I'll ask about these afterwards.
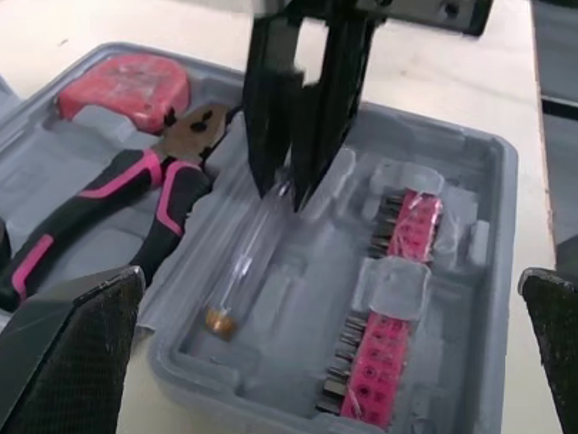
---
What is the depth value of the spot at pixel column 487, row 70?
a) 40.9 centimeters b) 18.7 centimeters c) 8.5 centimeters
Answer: a)
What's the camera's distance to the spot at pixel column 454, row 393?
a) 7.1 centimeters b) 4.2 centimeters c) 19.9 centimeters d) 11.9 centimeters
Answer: c)
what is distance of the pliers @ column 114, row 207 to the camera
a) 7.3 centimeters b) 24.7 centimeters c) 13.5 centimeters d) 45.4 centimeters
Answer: b)
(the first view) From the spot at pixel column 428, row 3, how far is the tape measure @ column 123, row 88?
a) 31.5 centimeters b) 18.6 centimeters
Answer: b)
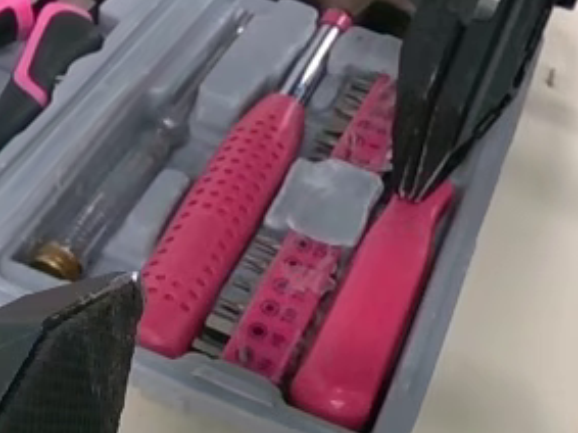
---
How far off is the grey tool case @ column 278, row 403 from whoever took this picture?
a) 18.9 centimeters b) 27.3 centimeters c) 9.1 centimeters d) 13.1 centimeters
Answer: a)
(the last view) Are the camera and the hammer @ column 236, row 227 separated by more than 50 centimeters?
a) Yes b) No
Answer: b)
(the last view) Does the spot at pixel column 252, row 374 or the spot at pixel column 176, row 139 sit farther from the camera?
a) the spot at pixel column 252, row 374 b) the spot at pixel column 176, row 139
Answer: b)
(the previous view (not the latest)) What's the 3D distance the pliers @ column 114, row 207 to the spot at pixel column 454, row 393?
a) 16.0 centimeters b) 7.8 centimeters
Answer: a)
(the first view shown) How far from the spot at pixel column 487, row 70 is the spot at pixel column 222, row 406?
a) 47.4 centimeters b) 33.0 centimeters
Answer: b)
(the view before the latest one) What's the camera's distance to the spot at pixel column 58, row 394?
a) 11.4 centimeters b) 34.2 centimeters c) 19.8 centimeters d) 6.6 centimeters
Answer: d)
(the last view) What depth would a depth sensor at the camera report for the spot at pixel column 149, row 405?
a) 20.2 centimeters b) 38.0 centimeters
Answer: a)
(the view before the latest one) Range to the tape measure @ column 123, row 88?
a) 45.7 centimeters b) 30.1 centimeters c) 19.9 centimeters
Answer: b)
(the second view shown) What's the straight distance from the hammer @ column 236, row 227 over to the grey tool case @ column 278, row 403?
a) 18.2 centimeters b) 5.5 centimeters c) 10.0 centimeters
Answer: b)
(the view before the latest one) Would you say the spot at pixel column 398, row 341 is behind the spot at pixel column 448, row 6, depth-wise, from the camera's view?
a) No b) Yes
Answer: b)
